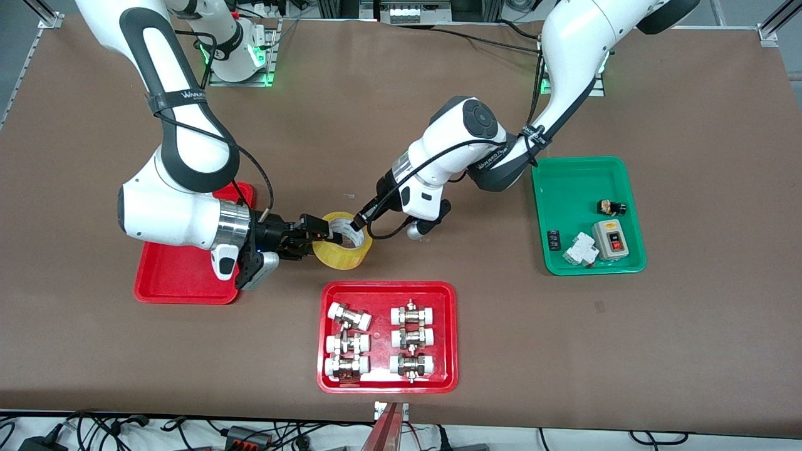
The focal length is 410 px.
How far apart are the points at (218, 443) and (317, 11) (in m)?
2.065
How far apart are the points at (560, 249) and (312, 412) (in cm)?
74.5
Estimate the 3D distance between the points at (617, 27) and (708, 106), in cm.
89.1
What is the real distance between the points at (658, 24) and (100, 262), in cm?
136.8
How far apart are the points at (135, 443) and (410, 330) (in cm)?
69.3
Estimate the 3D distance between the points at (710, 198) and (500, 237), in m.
0.609
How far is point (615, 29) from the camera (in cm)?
60.8
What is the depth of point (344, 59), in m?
1.294
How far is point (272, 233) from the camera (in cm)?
71.1
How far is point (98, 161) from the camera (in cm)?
118.4
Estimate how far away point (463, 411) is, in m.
0.968
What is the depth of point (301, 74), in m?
1.282
